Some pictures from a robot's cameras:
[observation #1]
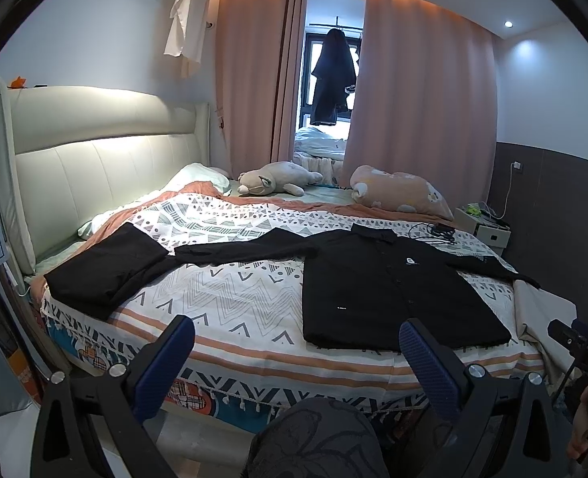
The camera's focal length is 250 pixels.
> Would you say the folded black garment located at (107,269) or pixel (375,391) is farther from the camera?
folded black garment located at (107,269)
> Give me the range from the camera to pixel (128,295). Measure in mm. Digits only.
429
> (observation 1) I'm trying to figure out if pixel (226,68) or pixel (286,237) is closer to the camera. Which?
pixel (286,237)
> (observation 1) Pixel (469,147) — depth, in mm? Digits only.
1587
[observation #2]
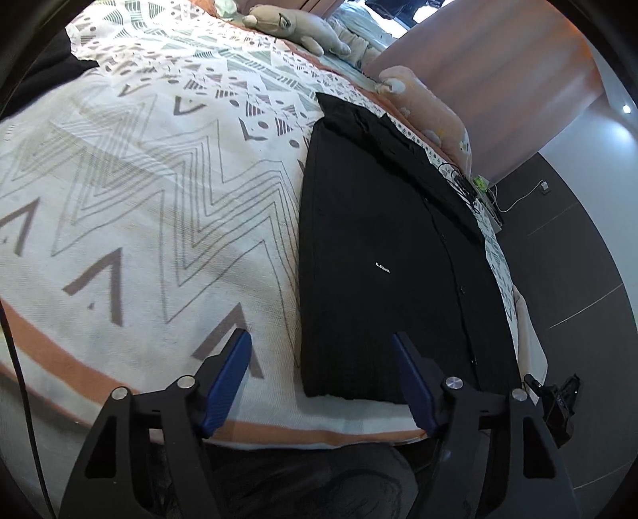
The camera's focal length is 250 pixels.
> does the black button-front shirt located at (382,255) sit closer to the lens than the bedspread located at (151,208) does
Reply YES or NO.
NO.
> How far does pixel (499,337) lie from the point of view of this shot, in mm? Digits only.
329
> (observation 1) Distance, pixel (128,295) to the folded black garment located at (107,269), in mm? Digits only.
93
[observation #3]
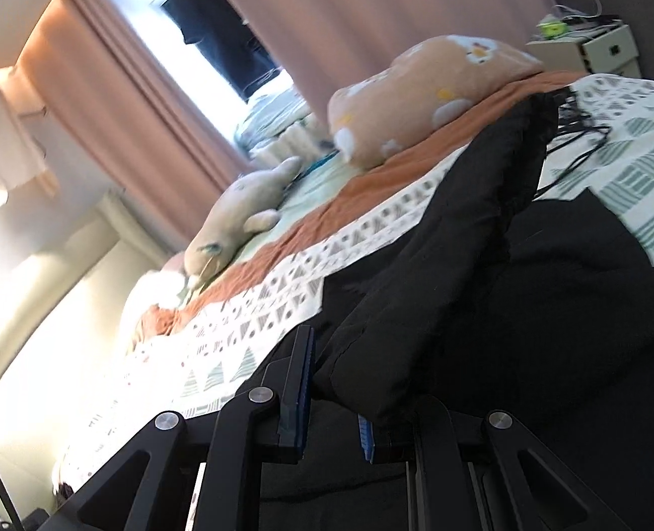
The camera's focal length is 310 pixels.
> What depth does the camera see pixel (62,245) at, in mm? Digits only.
1125
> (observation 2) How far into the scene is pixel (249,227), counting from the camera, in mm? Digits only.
167
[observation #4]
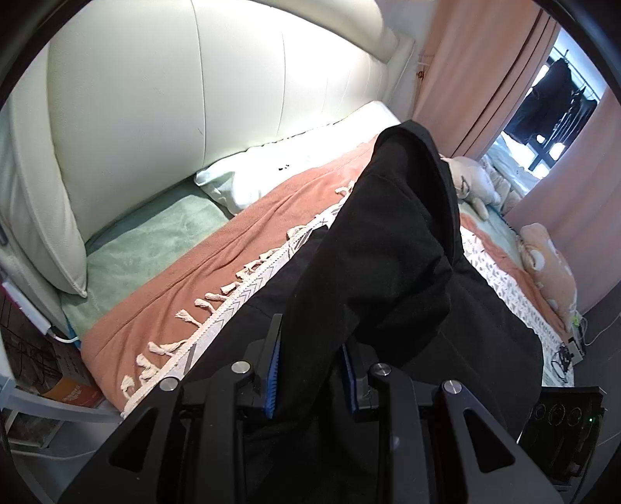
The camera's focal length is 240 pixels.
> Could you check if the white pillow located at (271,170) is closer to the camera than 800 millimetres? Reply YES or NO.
YES.
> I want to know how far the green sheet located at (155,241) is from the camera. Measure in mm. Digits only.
329
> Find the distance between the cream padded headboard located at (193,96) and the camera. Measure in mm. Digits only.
270
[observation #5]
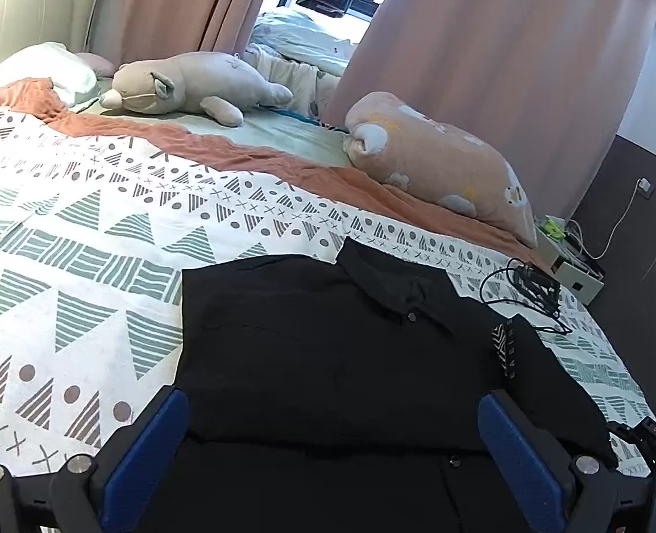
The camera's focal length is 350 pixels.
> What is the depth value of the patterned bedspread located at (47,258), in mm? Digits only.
285
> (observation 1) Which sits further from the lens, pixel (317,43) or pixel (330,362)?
pixel (317,43)
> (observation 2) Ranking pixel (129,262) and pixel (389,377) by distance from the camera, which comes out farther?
pixel (389,377)
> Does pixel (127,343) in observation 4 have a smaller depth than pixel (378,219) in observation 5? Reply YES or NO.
YES.
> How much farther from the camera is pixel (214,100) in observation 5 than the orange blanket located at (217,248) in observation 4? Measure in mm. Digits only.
544
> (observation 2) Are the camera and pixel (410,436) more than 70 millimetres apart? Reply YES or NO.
YES.
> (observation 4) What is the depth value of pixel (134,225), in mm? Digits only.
325
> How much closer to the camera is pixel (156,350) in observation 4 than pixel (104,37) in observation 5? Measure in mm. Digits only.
743
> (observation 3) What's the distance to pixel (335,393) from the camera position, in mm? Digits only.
84
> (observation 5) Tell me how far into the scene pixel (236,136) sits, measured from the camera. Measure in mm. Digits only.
823
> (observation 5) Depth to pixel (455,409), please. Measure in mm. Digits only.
290
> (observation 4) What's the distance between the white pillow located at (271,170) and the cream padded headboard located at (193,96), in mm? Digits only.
198
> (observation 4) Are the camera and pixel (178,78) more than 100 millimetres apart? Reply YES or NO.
YES.
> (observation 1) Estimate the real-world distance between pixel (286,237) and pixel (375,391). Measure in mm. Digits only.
590
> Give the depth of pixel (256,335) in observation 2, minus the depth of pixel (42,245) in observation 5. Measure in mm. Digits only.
-161
